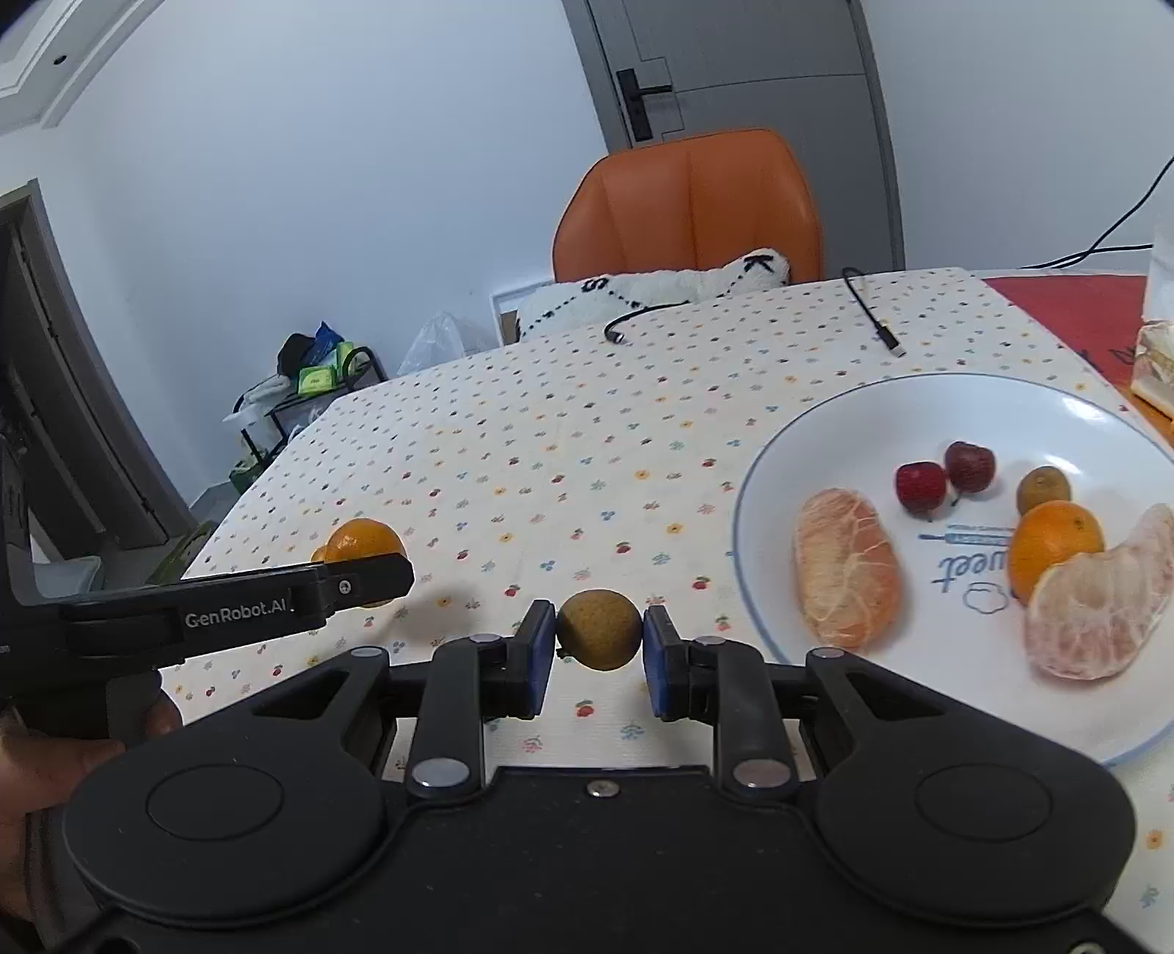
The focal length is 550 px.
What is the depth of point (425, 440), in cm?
42.4
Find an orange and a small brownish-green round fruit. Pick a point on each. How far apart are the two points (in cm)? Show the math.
Orange: at (1054, 531), depth ≈ 14.2 cm
Small brownish-green round fruit: at (596, 627), depth ≈ 12.4 cm
Gap across the image ≈ 15.9 cm
Depth gap = 14.2 - 12.4 = 1.8 cm
Distance = √(gap across the image² + depth gap²) = √(15.9² + 1.8²) = 16.0 cm
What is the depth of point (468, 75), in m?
1.306
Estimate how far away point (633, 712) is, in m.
0.186
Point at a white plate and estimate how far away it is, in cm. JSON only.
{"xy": [955, 637], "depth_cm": 16.3}
